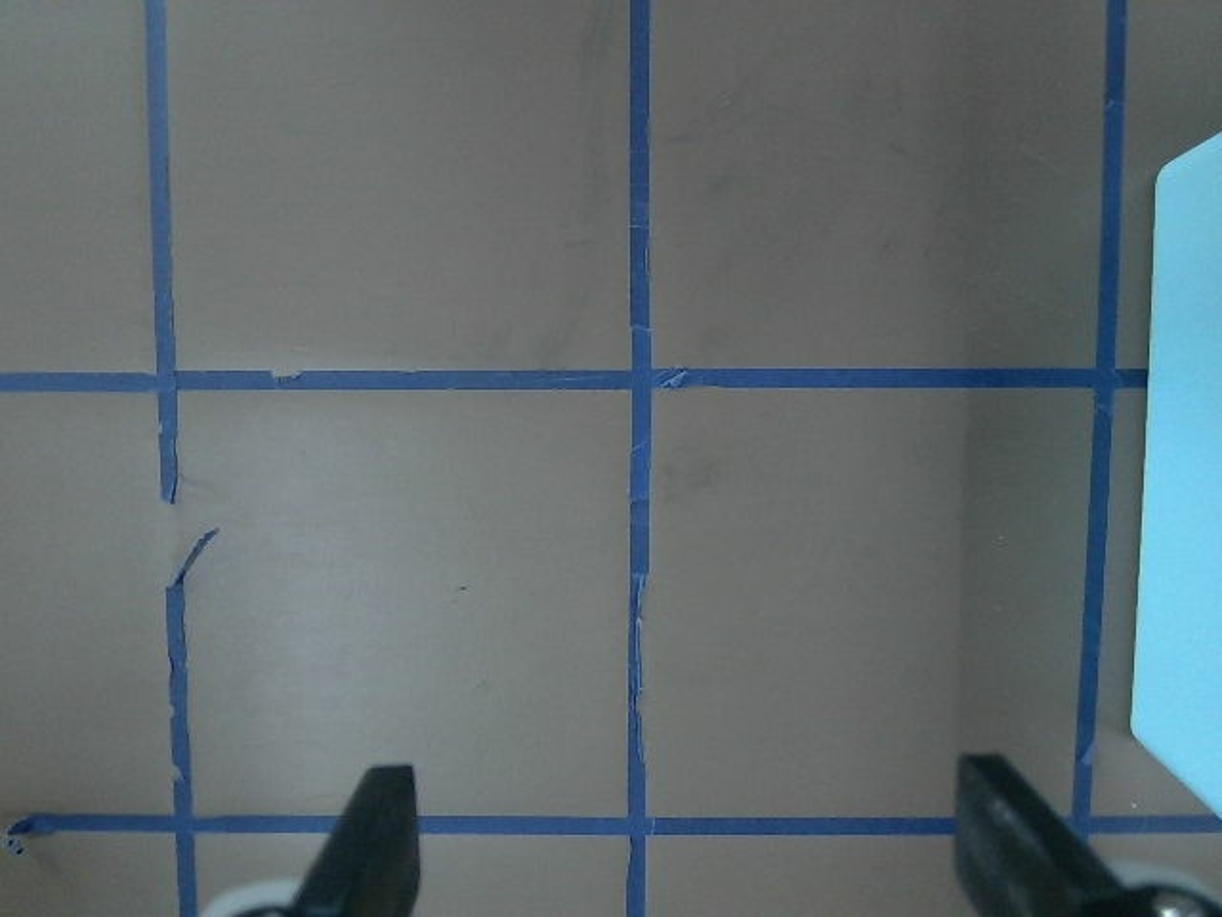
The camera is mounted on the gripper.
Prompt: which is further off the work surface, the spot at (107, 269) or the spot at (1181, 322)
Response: the spot at (1181, 322)

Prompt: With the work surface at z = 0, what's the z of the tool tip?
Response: 30 cm

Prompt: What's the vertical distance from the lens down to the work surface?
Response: 46 cm

